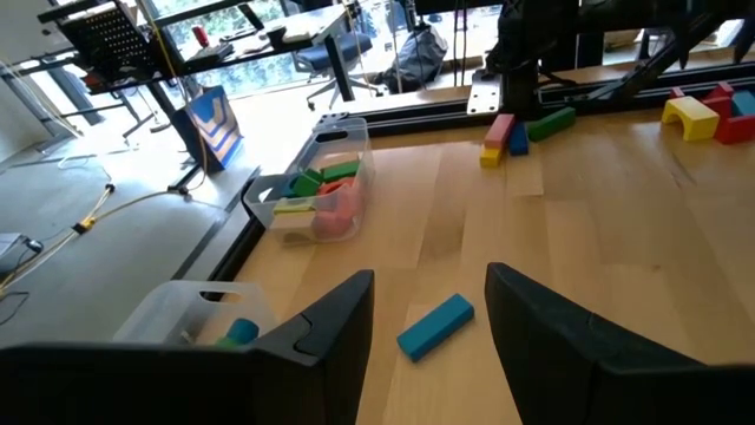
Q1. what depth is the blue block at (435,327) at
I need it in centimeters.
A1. 35.2 cm

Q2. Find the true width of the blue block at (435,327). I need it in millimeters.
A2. 29 mm

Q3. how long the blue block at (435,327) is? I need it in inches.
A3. 3.1 in

